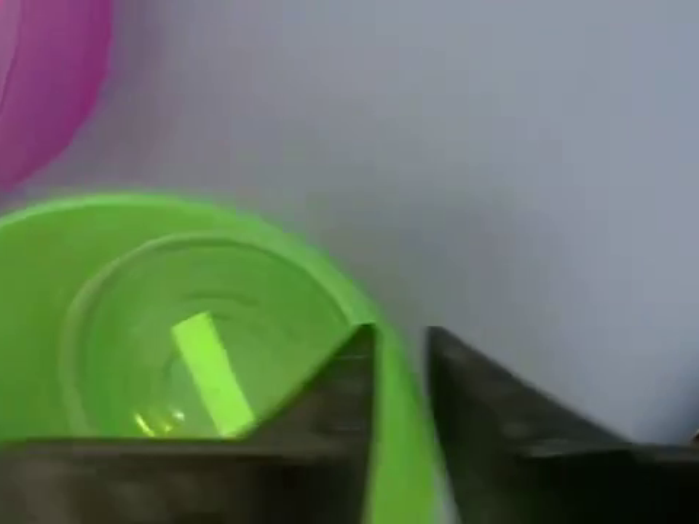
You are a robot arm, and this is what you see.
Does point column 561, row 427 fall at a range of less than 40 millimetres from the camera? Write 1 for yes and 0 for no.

0

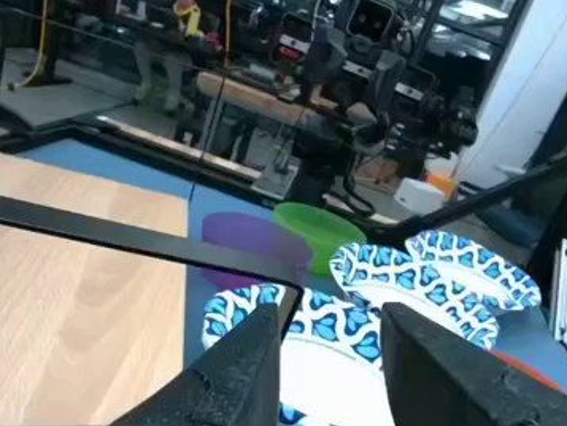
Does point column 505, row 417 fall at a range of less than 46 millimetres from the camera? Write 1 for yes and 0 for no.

0

